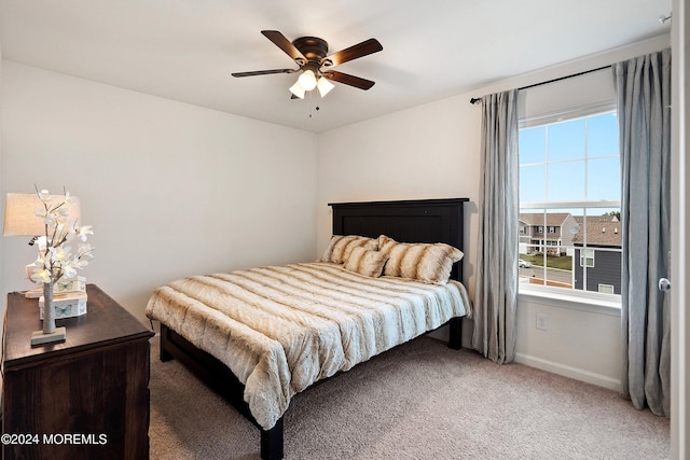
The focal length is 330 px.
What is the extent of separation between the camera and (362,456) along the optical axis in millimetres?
1712

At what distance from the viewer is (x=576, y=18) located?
1986 millimetres

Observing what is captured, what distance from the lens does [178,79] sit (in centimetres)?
287

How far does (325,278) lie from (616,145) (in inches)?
101

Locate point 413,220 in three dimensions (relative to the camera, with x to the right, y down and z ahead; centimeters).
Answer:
(73, -10, 349)

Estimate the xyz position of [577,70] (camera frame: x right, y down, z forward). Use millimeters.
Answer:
(1803, -1239, 2527)

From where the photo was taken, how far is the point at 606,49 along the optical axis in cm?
233

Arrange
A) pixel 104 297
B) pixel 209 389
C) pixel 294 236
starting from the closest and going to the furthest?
1. pixel 104 297
2. pixel 209 389
3. pixel 294 236

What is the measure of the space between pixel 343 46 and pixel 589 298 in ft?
8.86

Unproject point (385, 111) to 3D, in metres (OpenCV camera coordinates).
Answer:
(0.46, -1.36, 3.74)

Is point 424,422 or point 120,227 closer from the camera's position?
point 424,422

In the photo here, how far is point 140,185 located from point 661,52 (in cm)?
426

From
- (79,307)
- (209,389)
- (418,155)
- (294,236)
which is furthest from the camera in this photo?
(294,236)

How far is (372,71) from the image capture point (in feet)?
8.87

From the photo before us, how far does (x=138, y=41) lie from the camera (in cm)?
226

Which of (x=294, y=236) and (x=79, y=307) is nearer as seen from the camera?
(x=79, y=307)

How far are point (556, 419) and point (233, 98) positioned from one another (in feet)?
12.3

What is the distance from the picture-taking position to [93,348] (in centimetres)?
125

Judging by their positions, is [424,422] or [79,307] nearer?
[79,307]

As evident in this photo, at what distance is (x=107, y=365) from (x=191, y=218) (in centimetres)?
246

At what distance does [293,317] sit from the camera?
76.2 inches

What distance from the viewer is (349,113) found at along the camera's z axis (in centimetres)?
382

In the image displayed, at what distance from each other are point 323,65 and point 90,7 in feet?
4.58
